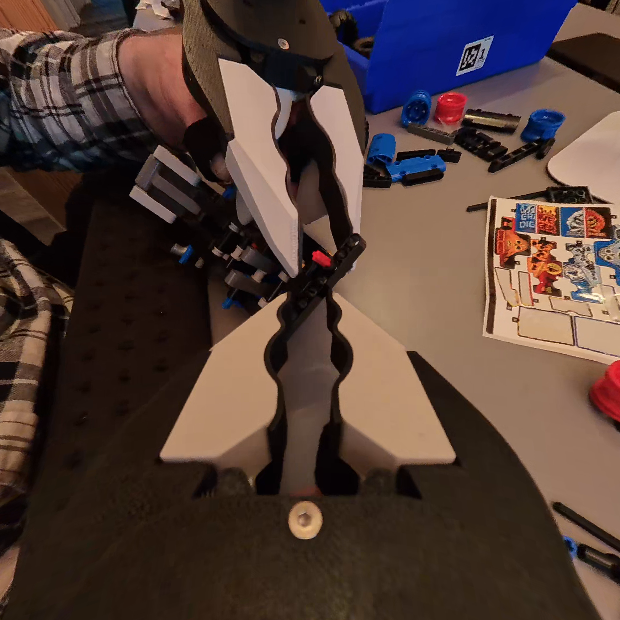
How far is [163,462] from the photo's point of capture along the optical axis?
0.06m

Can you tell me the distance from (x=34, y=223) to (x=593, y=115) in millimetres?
2103

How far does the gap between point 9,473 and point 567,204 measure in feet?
1.39

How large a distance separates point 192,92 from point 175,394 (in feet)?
0.46

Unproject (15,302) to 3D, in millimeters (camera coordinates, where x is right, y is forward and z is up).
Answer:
(-211, 206, 5)

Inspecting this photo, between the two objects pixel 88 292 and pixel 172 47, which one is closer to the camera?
pixel 172 47

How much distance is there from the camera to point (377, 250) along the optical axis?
0.24 m

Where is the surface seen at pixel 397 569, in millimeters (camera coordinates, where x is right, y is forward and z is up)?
(13, 42, -40)

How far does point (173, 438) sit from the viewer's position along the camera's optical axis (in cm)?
6.5

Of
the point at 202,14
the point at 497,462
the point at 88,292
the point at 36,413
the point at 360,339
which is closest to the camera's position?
the point at 497,462

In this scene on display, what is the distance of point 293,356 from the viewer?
19.8cm

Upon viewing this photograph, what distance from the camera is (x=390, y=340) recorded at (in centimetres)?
9.9

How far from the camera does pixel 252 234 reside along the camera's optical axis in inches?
6.73

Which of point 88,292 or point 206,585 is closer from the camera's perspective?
point 206,585

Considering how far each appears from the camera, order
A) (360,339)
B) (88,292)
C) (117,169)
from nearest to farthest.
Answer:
1. (360,339)
2. (88,292)
3. (117,169)

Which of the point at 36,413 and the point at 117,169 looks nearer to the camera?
the point at 36,413

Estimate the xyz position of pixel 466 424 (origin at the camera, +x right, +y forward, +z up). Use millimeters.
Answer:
(39, 69, -28)

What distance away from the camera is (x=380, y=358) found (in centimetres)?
9.1

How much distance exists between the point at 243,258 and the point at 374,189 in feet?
0.60

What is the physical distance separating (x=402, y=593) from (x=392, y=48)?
42.2cm

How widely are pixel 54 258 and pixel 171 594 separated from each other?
0.55 m

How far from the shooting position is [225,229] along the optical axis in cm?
18.4

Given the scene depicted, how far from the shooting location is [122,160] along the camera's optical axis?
289 mm
